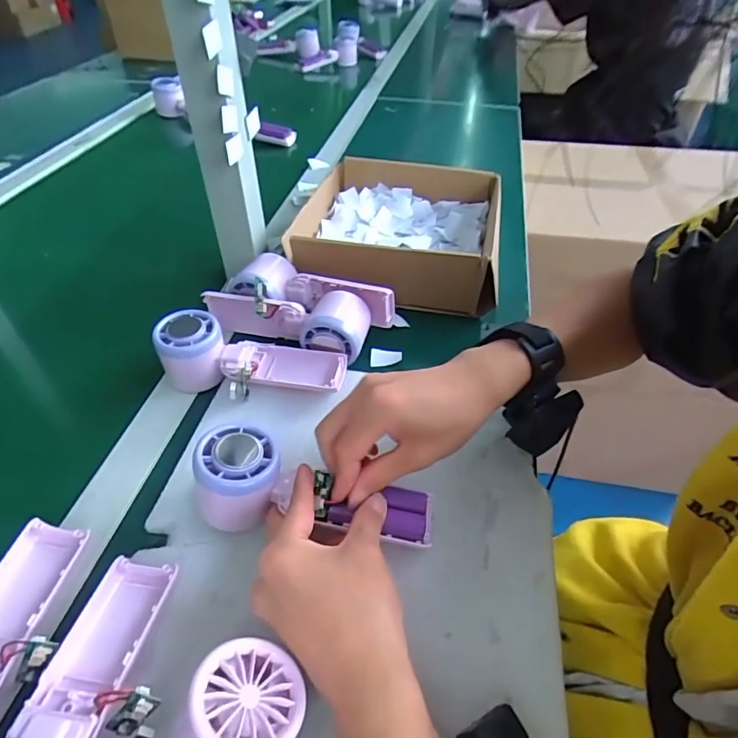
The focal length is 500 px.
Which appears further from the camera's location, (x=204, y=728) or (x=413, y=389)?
(x=413, y=389)

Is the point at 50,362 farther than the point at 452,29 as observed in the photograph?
No

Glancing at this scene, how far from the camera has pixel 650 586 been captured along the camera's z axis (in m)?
0.414

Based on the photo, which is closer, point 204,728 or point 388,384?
point 204,728

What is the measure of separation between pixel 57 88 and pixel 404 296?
3.740 feet

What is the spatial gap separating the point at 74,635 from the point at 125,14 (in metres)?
1.316

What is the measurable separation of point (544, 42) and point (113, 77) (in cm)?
139.5

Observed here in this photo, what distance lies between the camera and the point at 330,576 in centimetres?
26.1

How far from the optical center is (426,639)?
30.2cm

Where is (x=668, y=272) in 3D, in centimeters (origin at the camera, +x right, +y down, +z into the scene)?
(21.0, -6.7, 34.9)

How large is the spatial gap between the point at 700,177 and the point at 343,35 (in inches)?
34.56

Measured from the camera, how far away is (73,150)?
829 mm

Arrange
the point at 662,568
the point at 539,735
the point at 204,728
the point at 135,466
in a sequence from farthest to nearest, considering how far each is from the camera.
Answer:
the point at 662,568
the point at 135,466
the point at 539,735
the point at 204,728

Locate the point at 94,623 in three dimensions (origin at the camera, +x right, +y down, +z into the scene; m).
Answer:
(-0.162, 0.150, 0.295)

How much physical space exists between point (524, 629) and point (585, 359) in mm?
208

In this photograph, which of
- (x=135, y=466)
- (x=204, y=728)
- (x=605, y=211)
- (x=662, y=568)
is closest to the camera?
(x=204, y=728)

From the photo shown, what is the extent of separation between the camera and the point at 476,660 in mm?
293

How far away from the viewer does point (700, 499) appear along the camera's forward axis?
0.307 meters

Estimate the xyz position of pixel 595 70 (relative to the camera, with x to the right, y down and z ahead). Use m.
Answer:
(0.676, -0.892, 1.489)

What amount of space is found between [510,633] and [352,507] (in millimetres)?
121

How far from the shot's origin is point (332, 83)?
1.244 meters

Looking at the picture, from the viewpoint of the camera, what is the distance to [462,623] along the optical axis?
1.010 ft

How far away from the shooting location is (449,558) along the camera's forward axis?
1.098ft
